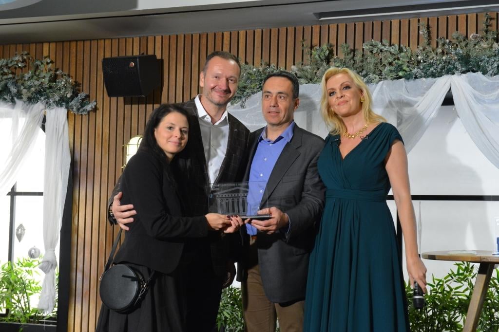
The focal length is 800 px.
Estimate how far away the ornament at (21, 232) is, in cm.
545.0
